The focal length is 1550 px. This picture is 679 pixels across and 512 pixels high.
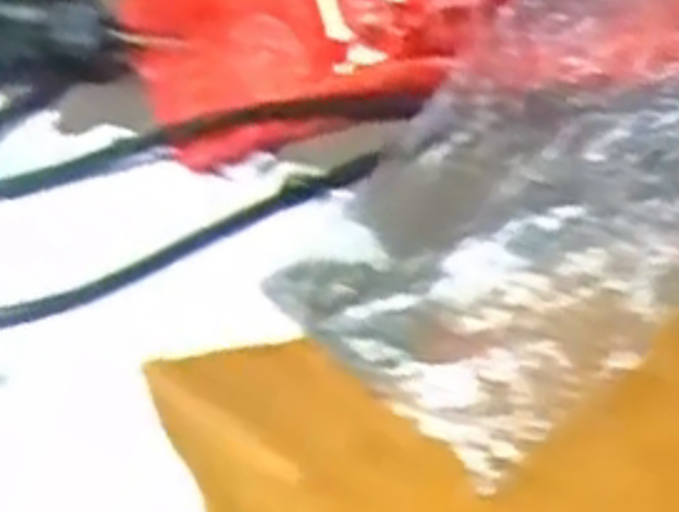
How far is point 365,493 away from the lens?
0.40 meters

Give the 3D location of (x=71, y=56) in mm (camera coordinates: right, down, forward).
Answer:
(-98, -73, 576)

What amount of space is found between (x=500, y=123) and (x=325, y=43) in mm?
146

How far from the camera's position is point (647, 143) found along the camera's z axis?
0.44 metres

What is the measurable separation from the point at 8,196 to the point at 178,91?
0.244 ft

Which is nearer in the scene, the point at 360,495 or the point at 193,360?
the point at 360,495

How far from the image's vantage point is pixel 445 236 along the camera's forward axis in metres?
0.46

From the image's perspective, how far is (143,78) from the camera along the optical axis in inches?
22.53

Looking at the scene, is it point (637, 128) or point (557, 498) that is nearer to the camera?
point (557, 498)

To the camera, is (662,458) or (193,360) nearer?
(662,458)

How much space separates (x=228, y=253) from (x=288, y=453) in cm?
7.6

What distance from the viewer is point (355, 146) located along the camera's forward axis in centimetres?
53.1

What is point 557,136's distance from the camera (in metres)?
0.45

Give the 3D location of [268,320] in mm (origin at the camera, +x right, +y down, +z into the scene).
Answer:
(-20, 19, 459)

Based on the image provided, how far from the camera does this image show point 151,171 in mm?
521

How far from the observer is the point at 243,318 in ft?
1.51

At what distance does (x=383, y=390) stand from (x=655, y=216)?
0.09 metres

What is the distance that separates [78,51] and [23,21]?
0.02m

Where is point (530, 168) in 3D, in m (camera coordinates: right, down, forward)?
(0.055, -0.025, 0.443)

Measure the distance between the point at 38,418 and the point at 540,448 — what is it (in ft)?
0.45

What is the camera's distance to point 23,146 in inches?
21.93
